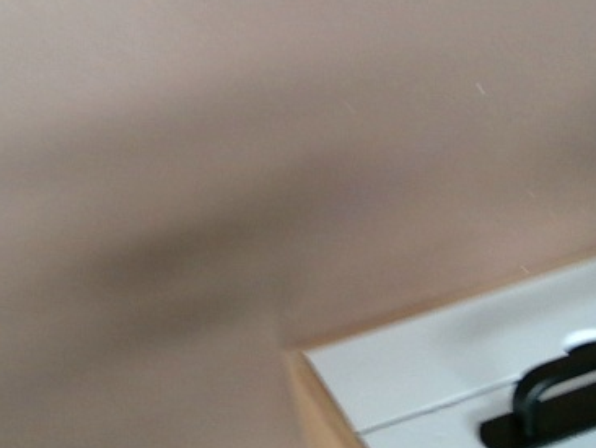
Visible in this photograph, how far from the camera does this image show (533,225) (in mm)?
496

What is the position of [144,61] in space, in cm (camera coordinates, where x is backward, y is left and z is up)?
(-37.2, 9.2, 9.7)

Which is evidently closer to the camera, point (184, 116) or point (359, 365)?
point (184, 116)

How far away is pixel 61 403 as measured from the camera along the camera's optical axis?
41.8cm

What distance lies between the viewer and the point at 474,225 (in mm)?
479

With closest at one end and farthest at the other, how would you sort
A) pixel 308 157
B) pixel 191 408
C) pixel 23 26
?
pixel 23 26 → pixel 308 157 → pixel 191 408

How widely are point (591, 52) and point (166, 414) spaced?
0.40 meters

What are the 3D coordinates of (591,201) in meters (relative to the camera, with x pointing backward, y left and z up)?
(-0.506, -0.224, 0.017)

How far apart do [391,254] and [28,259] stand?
0.25 m

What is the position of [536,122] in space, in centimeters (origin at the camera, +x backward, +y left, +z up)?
(-47.0, -16.9, 7.1)

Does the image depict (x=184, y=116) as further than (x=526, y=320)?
No

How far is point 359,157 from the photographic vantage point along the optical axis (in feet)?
1.42

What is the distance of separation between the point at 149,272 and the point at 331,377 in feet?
0.46

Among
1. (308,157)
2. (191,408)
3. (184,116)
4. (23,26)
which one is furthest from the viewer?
(191,408)

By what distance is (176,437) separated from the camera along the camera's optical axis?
0.45 m

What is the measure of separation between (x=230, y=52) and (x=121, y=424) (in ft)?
0.87

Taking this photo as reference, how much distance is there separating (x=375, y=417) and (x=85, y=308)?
0.646 feet

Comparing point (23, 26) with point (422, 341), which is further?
point (422, 341)

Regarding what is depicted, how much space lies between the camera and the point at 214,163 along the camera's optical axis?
1.324 feet

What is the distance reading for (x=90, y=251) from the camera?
0.39m

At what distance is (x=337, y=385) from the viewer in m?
0.41

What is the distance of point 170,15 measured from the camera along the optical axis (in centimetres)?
37.0

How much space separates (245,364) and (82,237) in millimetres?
150
